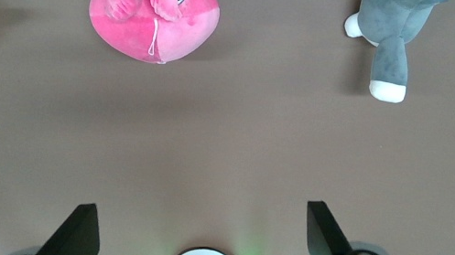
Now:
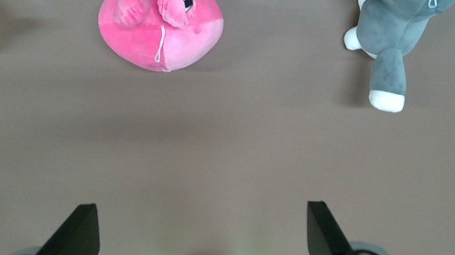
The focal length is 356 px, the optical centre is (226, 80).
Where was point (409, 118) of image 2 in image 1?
[410, 107]
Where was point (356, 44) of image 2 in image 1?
[357, 31]
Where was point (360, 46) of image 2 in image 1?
[361, 33]
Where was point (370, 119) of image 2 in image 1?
[370, 108]
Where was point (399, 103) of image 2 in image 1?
[400, 94]
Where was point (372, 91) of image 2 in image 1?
[372, 82]
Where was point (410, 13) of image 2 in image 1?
[414, 1]
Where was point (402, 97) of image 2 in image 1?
[403, 87]
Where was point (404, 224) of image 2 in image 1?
[402, 209]
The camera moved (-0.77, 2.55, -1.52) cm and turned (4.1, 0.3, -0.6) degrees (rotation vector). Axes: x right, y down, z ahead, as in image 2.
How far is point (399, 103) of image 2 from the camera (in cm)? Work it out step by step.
In image 1: (400, 94)
Lens distortion: small
Without the rotation = (400, 94) rotated by (-4.1, -0.3, 0.6) degrees = (398, 121)
Disparity in y = 121 - 103 = 18 px
Pixels from centre = 121 - 80 = 41 px
Depth = (focal length * move down - pixels from centre * move ahead) / disparity = (356 * 2.55 - 41 * (-1.52)) / 18 = (907.8 - (-62.32)) / 18 = 970.12 / 18 = 53.9 cm
